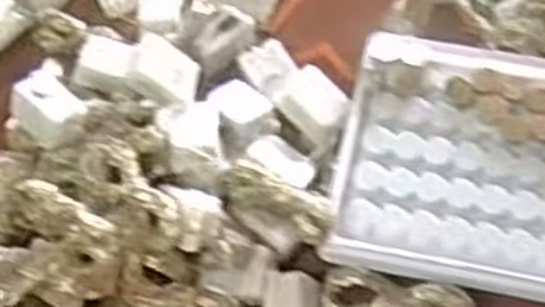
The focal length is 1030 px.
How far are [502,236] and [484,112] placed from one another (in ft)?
0.165

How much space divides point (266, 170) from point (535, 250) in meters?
0.101

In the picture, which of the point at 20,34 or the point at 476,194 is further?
the point at 20,34

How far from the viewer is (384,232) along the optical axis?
1.232 ft

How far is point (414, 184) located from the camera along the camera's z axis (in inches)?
15.06

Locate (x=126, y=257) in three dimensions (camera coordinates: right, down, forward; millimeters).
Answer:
(-53, 37, 378)

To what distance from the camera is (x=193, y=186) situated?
0.397m

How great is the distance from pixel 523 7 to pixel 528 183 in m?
0.087

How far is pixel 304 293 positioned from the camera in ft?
1.231

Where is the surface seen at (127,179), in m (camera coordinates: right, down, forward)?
(-0.053, 0.009, 0.381)

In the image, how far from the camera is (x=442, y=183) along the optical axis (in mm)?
383

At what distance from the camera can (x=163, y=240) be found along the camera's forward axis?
14.66 inches

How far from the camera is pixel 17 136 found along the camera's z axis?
1.339 feet

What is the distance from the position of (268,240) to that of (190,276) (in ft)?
0.103

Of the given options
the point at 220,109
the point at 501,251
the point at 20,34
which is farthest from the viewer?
the point at 20,34

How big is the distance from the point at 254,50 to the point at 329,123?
6.4 cm

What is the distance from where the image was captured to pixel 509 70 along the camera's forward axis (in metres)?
0.399

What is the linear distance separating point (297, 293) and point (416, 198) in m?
0.056

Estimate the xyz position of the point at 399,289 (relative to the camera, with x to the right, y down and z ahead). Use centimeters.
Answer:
(4.7, 5.0, 38.1)

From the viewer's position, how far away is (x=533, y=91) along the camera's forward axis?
0.389 meters

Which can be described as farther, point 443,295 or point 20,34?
point 20,34

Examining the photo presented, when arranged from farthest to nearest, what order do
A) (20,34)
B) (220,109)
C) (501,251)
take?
(20,34)
(220,109)
(501,251)
